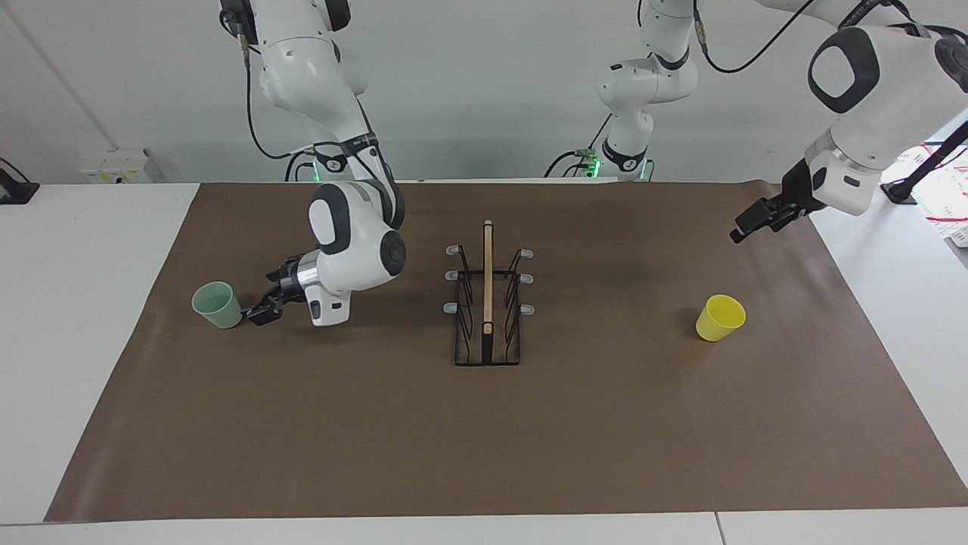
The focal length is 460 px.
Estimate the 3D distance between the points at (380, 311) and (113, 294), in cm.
58.9
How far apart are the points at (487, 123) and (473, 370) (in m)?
1.206
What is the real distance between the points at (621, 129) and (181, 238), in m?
1.134
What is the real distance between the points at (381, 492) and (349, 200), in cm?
49.9
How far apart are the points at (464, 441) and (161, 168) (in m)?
1.845
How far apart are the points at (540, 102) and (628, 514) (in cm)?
144.5
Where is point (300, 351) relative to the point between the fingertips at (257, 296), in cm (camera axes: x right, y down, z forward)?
5.5, 11.7, 6.8
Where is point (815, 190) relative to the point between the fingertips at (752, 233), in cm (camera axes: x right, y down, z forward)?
-2.8, -4.0, -19.0
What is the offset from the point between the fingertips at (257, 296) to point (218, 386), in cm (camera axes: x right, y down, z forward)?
-8.8, 17.7, 2.2
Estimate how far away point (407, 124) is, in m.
1.828
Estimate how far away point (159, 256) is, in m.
1.083
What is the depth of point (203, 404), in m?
0.884
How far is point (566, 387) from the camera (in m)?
0.919
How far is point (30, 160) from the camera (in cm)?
186.7
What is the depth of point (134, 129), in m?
1.772
